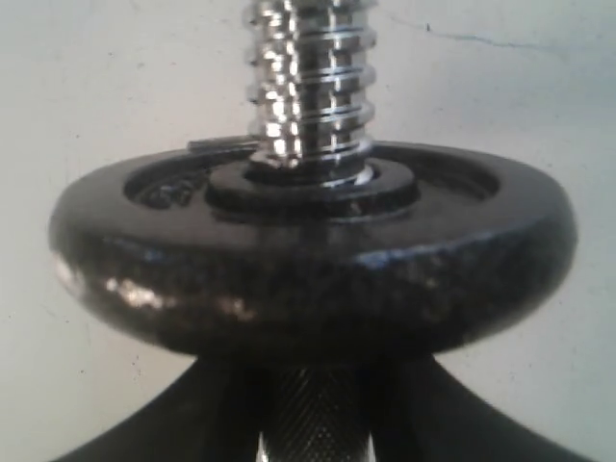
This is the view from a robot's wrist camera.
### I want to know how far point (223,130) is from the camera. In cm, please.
15.9 cm

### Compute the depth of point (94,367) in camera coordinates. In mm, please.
178 mm

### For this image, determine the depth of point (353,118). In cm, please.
8.0 cm

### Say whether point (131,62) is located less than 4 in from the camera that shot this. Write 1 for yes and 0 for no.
0

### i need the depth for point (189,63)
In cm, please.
15.7 cm

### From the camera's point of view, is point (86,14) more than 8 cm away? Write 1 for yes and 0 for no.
1

